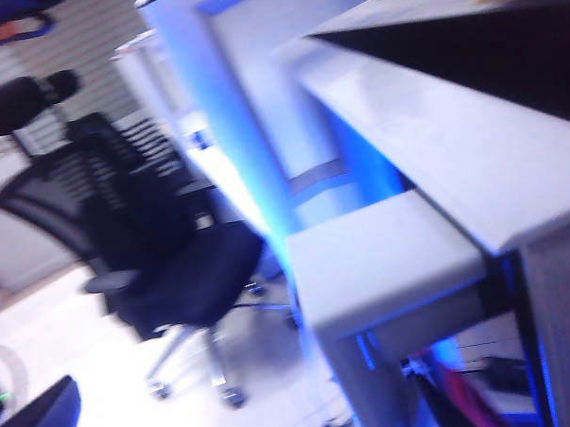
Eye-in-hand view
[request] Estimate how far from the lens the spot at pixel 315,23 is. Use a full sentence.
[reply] From where the picture was taken, the spot at pixel 315,23 is about 0.55 m away.
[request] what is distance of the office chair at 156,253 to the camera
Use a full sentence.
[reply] Measured from the camera, the office chair at 156,253 is 1.45 m away.
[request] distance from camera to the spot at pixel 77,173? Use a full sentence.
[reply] The image puts the spot at pixel 77,173 at a depth of 1.40 m.
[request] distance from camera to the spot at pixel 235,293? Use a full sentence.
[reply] The range from the camera to the spot at pixel 235,293 is 1.36 m.
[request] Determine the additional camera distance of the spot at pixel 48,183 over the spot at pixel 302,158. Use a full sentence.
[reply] The depth offset of the spot at pixel 48,183 relative to the spot at pixel 302,158 is 0.72 m.
